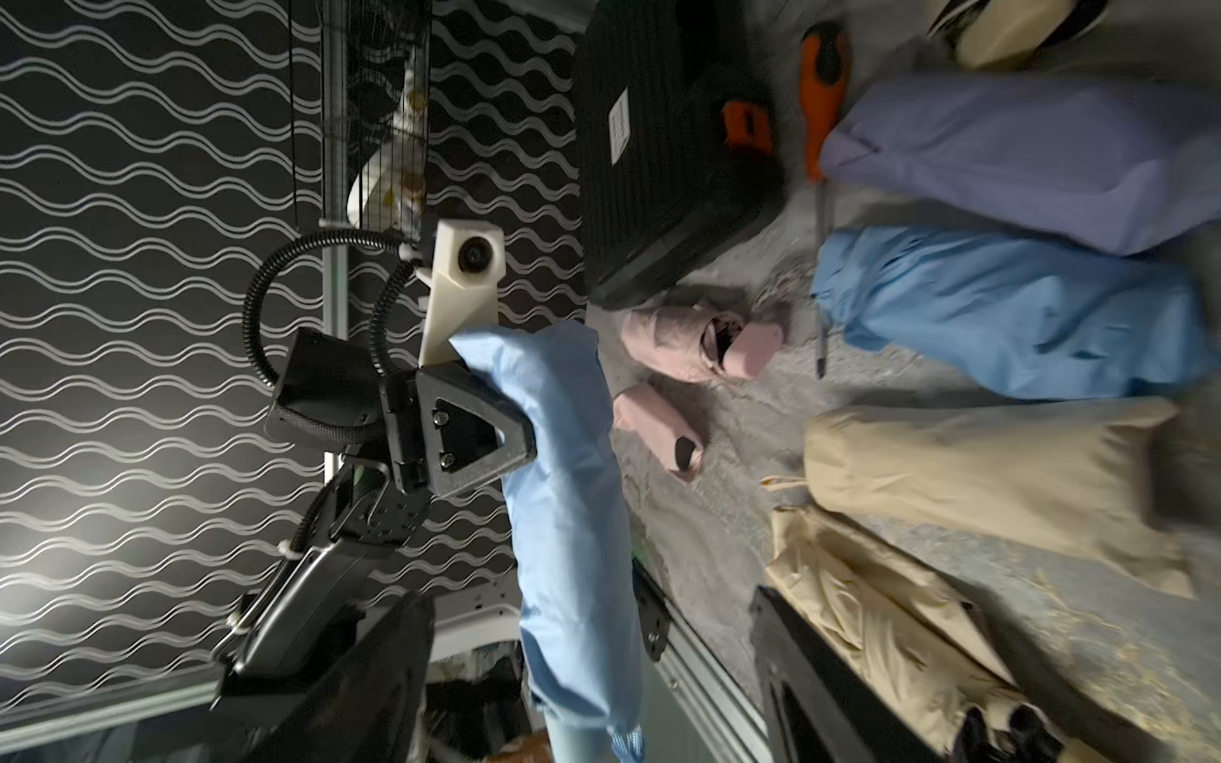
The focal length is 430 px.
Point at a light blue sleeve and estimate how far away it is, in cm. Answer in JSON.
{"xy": [582, 645], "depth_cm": 19.3}
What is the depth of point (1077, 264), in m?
0.196
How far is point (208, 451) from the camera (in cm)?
60.6
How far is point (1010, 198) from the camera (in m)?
0.213
